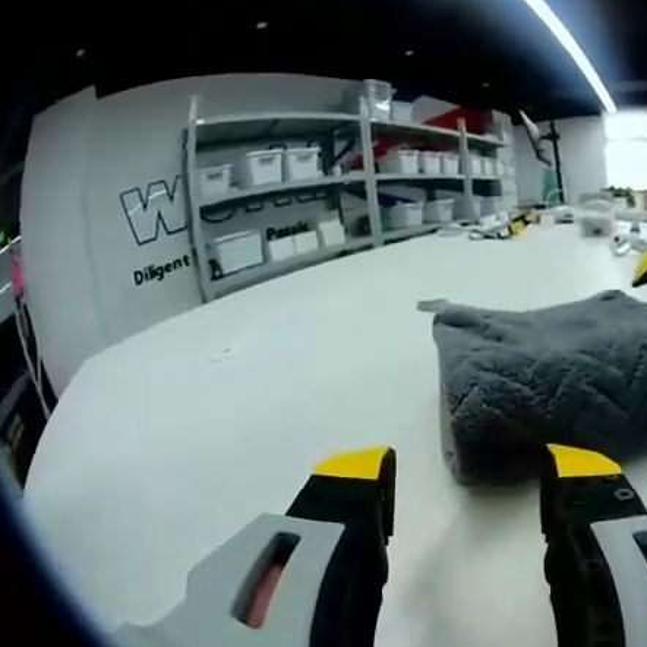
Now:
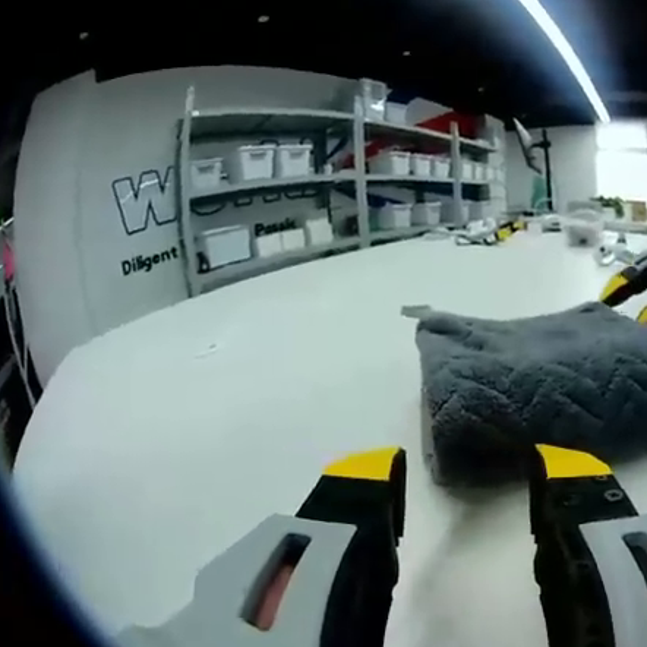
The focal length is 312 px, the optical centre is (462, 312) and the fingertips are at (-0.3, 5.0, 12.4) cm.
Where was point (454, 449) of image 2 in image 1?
[476, 446]
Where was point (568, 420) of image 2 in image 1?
[595, 412]
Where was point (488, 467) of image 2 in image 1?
[511, 464]
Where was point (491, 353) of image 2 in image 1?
[510, 345]
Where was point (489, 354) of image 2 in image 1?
[509, 347]
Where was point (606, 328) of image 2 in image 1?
[627, 316]
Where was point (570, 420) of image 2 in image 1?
[596, 412]
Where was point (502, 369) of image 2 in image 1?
[524, 360]
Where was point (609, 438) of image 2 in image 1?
[635, 430]
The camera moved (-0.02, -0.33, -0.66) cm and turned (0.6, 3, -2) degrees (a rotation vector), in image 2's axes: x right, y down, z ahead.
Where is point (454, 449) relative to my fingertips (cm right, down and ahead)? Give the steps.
Same point in image 1: (476, 446)
Lens distortion: small
Without the rotation = (476, 446) rotated by (-0.6, -3, 2) degrees = (455, 450)
Parallax in x = 455 − 454 = 1 px, too small to triangulate
Depth ≈ 15.2 cm
Right of the camera ≈ -0.4 cm
Down from the camera ≈ 7.1 cm
Offset = (right, down, depth) − fingertips = (-0.4, 7.1, 15.2) − (-0.3, 5.0, 12.4) = (-0.1, 2.1, 2.8) cm
Would closing now pinch that exact spot? no
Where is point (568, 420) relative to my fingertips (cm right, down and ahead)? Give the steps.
Same point in image 1: (595, 412)
Lens distortion: too large to triangulate
Depth ≈ 15.1 cm
Right of the camera ≈ 5.6 cm
Down from the camera ≈ 5.7 cm
Offset = (right, down, depth) − fingertips = (5.6, 5.7, 15.1) − (-0.3, 5.0, 12.4) = (5.9, 0.7, 2.7) cm
Would closing now pinch that exact spot? no
